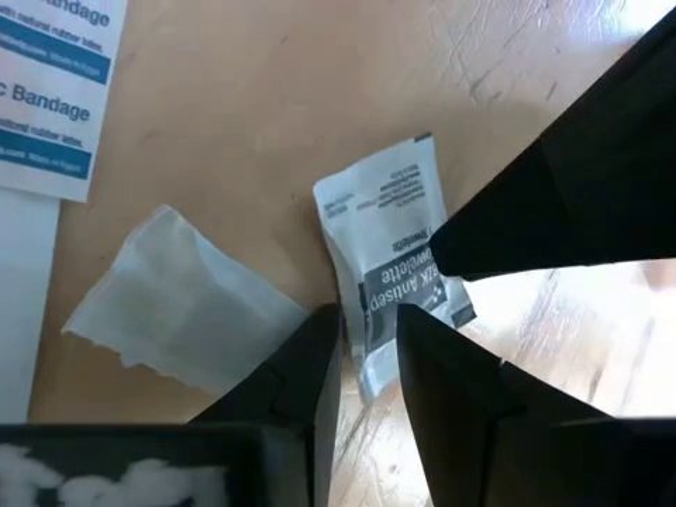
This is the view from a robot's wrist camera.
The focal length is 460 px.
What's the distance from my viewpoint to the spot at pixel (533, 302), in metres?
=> ~0.125 metres.
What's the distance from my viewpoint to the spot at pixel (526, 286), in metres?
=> ~0.122 metres.
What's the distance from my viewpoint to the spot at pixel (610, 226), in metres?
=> ~0.086 metres.
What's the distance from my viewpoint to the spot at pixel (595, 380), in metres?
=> ~0.152 metres.
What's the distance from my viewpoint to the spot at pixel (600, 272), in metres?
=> ~0.147 metres.
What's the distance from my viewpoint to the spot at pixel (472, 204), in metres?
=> ~0.102 metres.
